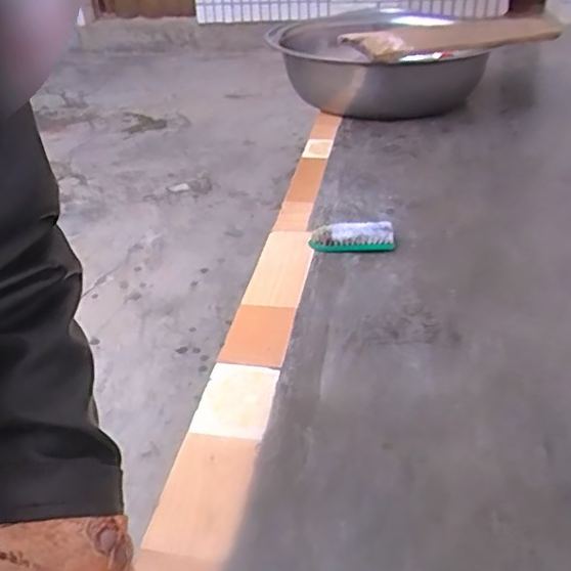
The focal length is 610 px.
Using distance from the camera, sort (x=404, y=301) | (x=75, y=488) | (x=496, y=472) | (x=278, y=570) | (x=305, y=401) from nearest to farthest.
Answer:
1. (x=75, y=488)
2. (x=278, y=570)
3. (x=496, y=472)
4. (x=305, y=401)
5. (x=404, y=301)

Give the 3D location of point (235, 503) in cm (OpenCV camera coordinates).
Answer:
(-4.7, 20.7, 57.8)

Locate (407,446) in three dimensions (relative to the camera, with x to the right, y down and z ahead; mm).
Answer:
(126, 166, 629)

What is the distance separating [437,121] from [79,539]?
143.9 cm

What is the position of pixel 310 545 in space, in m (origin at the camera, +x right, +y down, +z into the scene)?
(0.022, 0.231, 0.541)

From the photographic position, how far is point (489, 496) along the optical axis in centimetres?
58.0

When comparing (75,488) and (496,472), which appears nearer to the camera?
(75,488)

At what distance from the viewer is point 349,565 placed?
0.53 m

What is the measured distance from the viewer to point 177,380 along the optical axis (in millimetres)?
1365

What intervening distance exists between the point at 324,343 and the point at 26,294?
22.06 inches

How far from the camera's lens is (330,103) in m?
1.62

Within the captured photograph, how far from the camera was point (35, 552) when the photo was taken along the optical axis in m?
0.24

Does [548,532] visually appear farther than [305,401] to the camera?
No

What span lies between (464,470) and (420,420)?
0.232 ft

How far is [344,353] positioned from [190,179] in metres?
1.68

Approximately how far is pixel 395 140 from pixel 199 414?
939 mm

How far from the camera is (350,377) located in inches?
28.84

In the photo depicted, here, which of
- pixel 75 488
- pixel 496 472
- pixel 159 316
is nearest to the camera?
pixel 75 488

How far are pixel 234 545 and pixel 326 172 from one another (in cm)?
89.7

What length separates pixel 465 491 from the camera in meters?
0.58

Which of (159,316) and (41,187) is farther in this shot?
(159,316)

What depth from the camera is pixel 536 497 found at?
583 mm

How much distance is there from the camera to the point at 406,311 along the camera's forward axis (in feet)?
2.77
